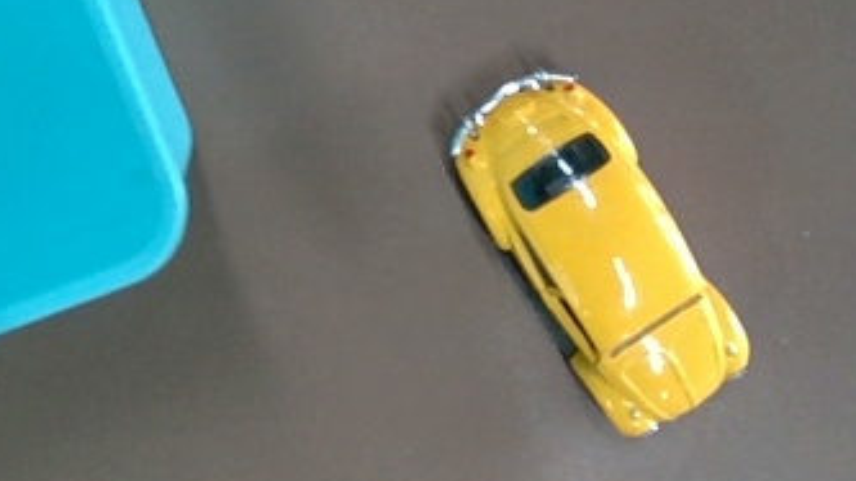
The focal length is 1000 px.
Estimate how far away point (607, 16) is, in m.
0.282
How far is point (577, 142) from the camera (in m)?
0.259
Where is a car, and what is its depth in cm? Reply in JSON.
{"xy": [602, 250], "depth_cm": 25.9}
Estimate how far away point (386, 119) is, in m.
0.278
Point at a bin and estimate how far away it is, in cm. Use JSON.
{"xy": [24, 129], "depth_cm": 26.3}
